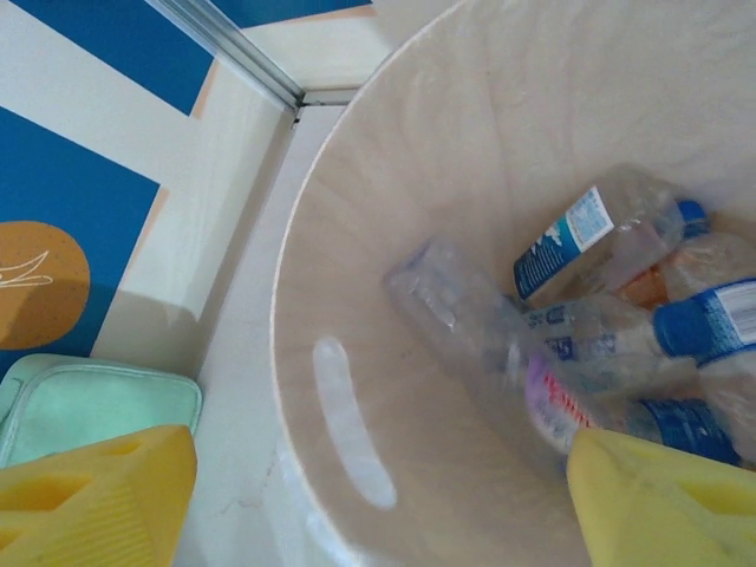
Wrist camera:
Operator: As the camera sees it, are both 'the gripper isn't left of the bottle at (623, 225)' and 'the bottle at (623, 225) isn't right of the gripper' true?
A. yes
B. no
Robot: B
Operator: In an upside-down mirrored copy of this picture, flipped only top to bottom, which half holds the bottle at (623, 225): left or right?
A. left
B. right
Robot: B
